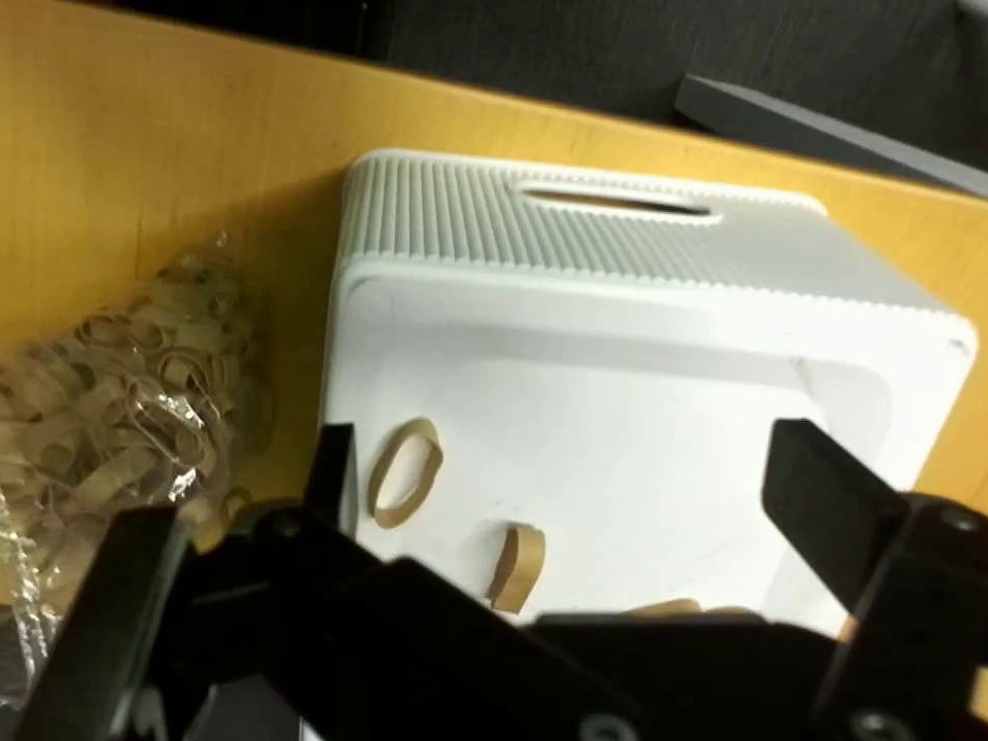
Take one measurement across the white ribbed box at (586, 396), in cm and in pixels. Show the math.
True span: about 26.5 cm
Edges: (327, 370), (937, 433)
Span in pixels = sqrt((937 - 327)^2 + (433 - 370)^2) = 613 px
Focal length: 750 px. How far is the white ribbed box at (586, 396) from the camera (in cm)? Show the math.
Depth = focal length * true span / span in pixels = 750 * 26.5 / 613 = 32.4 cm
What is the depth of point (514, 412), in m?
0.329
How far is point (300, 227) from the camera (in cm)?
45.5
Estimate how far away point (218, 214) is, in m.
0.452
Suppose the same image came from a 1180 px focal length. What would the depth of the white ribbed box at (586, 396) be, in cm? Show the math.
Depth = focal length * true span / span in pixels = 1180 * 26.5 / 613 = 51.0 cm
